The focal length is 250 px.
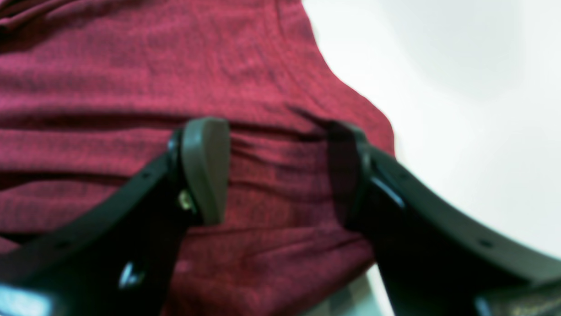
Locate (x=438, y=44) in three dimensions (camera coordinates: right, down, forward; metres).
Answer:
(0.102, -0.073, 0.162)

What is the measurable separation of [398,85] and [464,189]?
0.218 feet

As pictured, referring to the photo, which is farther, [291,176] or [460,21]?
[460,21]

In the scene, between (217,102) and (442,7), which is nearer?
(217,102)

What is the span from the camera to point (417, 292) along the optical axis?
0.065 meters

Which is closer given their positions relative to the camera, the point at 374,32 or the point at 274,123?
the point at 274,123

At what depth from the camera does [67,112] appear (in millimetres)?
116

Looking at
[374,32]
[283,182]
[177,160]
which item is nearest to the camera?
[177,160]

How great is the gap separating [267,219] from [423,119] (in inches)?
4.03

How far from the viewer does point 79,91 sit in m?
0.121

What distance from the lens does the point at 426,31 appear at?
166 millimetres

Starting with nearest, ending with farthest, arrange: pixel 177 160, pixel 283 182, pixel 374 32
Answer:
pixel 177 160
pixel 283 182
pixel 374 32

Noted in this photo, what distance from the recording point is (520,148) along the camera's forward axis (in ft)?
0.451

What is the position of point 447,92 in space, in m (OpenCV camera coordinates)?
(0.098, -0.039, 0.148)

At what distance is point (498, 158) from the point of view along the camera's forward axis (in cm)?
13.4

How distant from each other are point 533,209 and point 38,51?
0.271 meters

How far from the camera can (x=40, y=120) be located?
11.7cm

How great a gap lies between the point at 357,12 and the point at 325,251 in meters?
0.155

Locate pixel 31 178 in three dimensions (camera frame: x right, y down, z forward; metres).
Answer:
(-0.110, 0.009, 0.109)

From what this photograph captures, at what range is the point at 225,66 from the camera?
0.132m

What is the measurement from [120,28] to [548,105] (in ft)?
0.832

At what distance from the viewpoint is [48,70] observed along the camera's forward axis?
123 millimetres
